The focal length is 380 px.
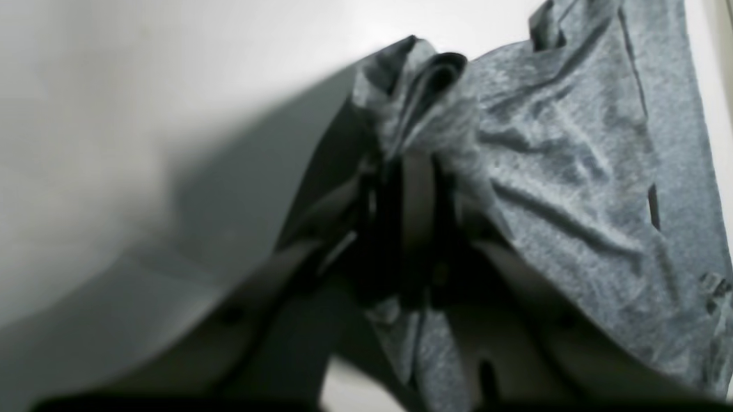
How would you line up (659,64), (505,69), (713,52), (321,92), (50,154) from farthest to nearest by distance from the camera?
(713,52) → (659,64) → (505,69) → (321,92) → (50,154)

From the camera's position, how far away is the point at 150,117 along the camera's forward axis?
14.5 centimetres

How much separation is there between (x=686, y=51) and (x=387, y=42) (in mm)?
355

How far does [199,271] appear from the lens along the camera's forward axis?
154 millimetres

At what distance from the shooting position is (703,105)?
1.236 ft

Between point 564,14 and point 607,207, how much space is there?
0.482ft

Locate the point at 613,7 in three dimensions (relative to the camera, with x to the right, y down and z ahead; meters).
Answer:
(0.190, -0.153, 0.272)

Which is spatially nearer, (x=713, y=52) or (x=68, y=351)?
(x=68, y=351)

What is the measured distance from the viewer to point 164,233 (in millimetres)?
148

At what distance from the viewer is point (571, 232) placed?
264 mm

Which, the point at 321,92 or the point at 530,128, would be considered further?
the point at 530,128

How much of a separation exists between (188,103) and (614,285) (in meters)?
0.33

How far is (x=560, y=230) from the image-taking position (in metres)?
0.26

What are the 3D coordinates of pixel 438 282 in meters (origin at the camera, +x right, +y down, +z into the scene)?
(0.019, 0.020, 0.098)

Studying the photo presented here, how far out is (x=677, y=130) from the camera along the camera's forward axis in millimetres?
340

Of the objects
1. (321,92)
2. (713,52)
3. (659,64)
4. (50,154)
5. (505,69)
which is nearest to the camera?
(50,154)

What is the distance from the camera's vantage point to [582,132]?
0.852 feet

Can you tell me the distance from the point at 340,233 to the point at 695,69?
471 mm

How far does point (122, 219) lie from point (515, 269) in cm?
13.5

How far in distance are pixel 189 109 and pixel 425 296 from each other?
0.12 meters

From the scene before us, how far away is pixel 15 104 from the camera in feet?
0.42

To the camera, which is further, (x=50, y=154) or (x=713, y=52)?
(x=713, y=52)

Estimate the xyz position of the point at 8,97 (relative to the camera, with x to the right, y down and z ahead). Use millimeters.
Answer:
(-112, -34, 126)
